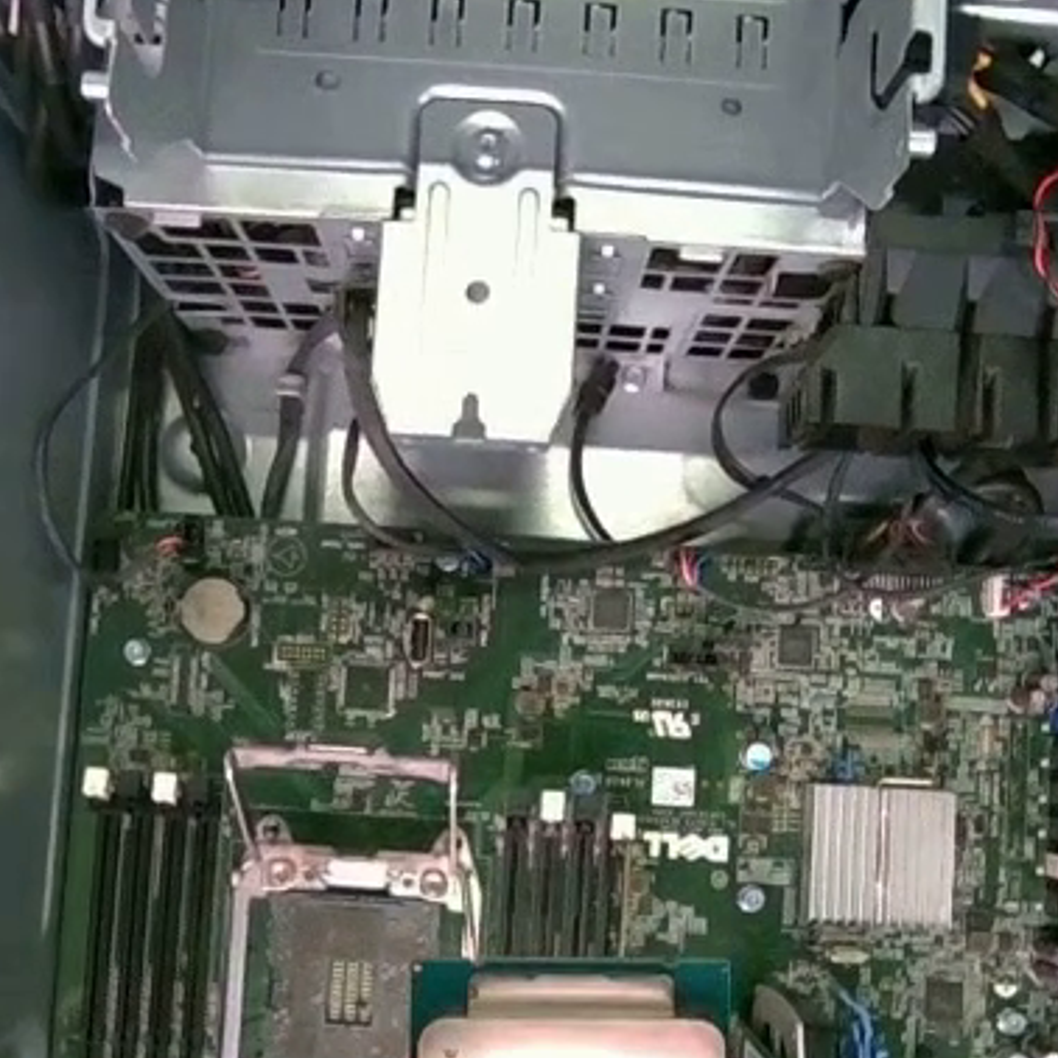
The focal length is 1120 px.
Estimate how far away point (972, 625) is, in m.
0.35
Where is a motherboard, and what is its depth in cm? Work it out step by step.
Position in the image: (757, 765)
Edges: (66, 866), (1050, 903)
Size in the image = √((1050 − 66)² + (903 − 866)²) = 985 px
Actual size ≈ 30.4 cm
Distance = focal length × actual size / size in the image = 1120 × 30.4 / 985 = 34.6 cm
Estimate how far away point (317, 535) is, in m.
0.35
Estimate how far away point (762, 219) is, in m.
0.27
